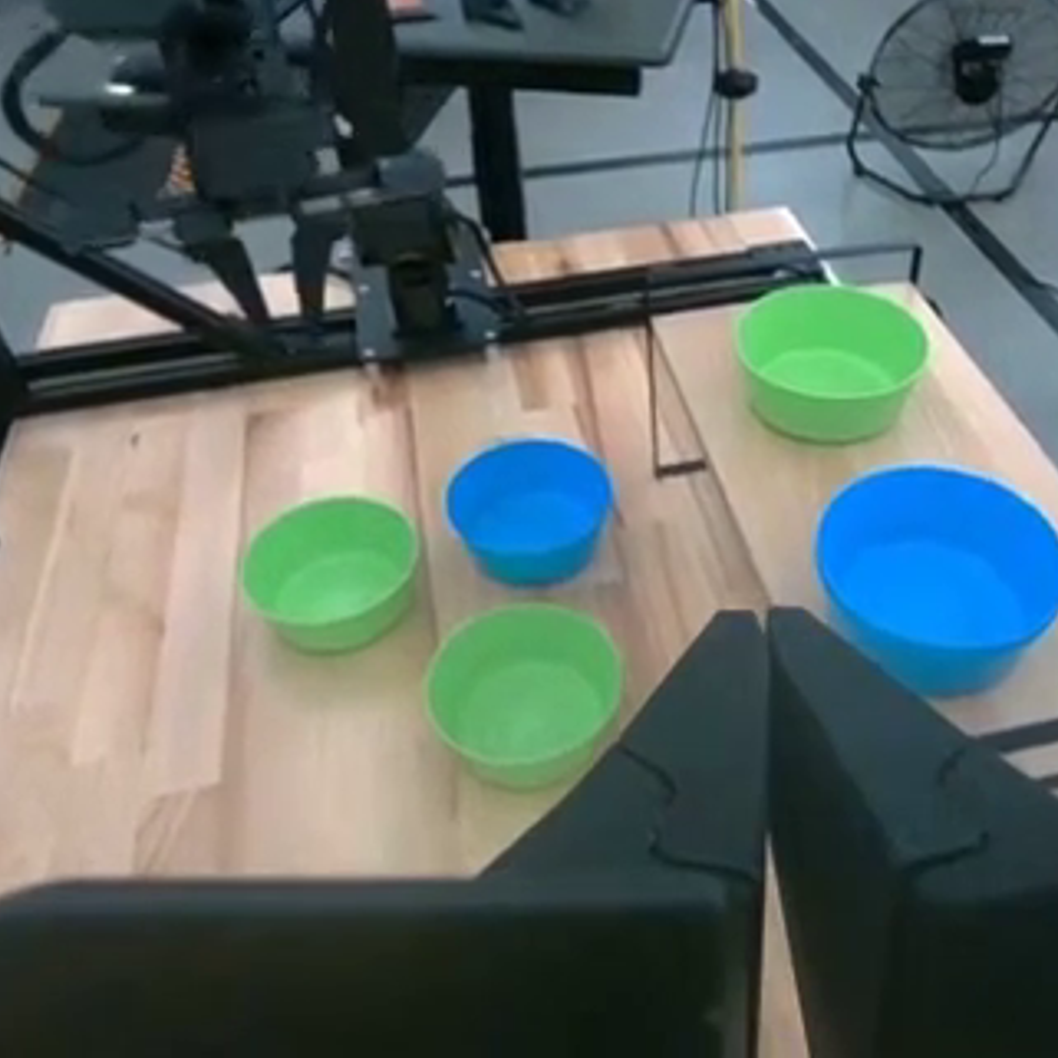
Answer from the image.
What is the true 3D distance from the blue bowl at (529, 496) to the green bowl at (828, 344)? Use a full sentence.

Going straight from the blue bowl at (529, 496) to the green bowl at (828, 344) covers 0.265 meters.

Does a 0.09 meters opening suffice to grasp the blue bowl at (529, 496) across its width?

No.

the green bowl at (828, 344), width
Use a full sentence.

In reality, the green bowl at (828, 344) is 0.113 meters wide.

